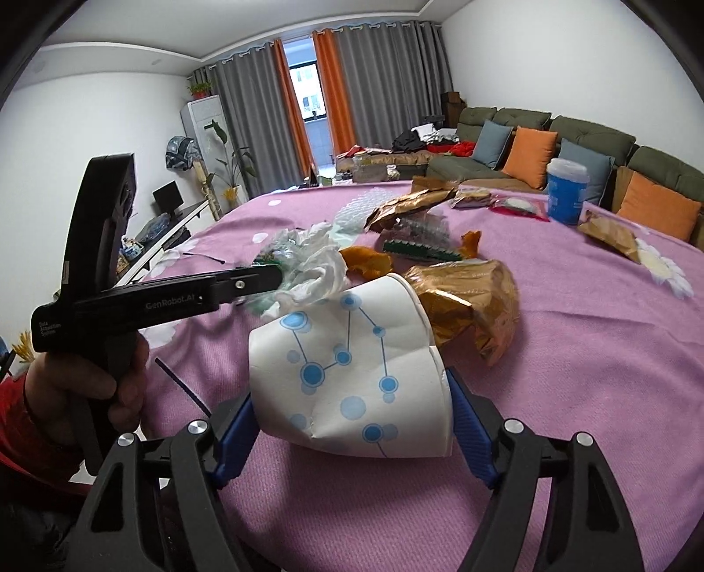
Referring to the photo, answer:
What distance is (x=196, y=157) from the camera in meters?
2.557

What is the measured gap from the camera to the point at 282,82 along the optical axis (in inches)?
104.34

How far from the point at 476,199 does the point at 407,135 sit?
2.863 m

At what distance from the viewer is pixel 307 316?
116 mm

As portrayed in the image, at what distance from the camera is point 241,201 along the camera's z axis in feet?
10.597

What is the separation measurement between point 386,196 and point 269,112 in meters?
3.840

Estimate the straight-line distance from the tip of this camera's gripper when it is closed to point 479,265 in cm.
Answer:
10.4

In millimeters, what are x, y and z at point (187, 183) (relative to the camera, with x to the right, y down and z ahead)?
(-2149, -1567, 2727)

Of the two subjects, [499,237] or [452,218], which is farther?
[452,218]

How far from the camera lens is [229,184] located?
3.163 m

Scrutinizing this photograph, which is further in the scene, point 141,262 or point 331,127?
point 331,127

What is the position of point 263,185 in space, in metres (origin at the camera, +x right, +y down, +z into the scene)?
(-1.351, -1.781, 3.566)

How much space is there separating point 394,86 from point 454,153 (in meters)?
1.764

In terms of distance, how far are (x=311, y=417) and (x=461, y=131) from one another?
3.226 metres

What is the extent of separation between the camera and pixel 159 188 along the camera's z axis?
2221 millimetres

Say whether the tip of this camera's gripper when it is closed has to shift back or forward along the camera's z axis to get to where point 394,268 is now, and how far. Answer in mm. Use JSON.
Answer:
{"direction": "forward", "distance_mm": 85}

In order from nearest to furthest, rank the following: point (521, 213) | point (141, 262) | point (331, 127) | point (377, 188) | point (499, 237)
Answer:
point (499, 237)
point (521, 213)
point (377, 188)
point (141, 262)
point (331, 127)

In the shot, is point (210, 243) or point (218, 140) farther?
point (218, 140)

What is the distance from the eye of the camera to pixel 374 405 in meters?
0.096

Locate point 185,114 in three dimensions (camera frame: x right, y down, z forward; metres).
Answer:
(-2.216, -2.512, 2.354)

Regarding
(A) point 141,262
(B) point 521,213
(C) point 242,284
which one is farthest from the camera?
(A) point 141,262

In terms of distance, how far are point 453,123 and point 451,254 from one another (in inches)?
145.66

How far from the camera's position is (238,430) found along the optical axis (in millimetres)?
75

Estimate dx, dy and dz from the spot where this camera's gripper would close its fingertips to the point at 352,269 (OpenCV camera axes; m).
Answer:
(-0.003, -0.066, 0.095)

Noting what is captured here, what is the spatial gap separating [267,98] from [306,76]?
0.647m

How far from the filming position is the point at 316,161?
363.2 centimetres

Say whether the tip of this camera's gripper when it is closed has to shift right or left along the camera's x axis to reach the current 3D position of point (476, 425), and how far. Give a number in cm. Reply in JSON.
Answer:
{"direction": "right", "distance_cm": 3.7}
